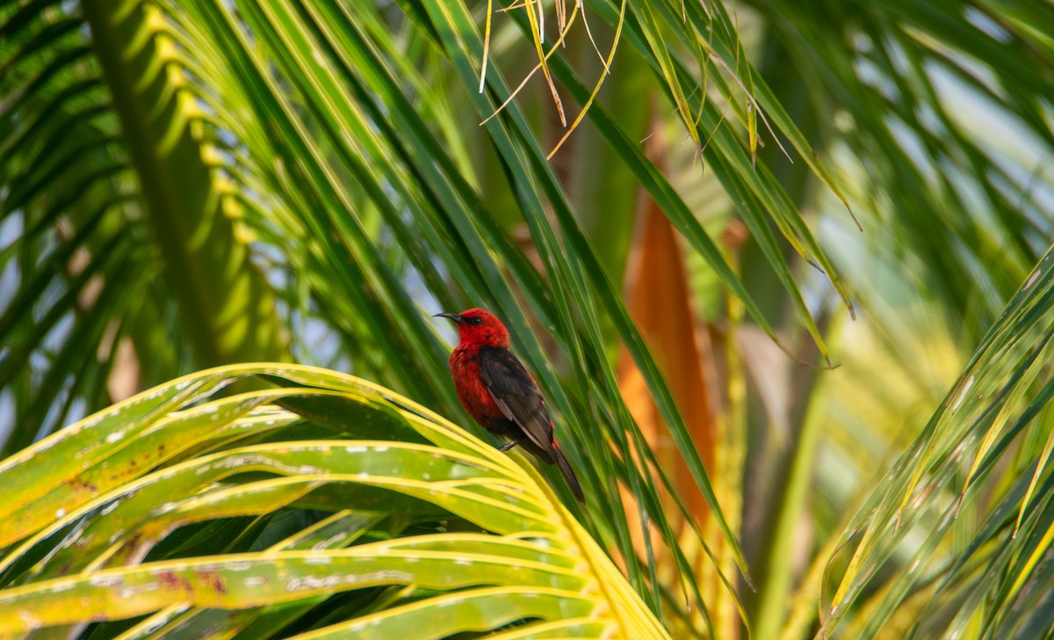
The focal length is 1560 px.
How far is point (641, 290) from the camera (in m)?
0.79
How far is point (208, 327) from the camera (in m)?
0.68
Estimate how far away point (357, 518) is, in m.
0.48
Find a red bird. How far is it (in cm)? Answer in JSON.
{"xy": [501, 389], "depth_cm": 72.8}
